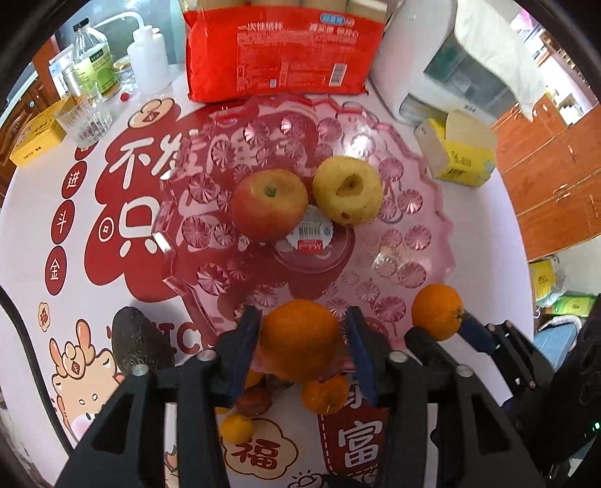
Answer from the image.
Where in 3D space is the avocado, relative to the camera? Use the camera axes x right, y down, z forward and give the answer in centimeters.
(-12.8, 7.1, 14.2)
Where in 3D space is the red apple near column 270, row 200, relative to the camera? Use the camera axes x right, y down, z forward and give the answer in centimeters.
(-2.3, -4.4, 18.3)
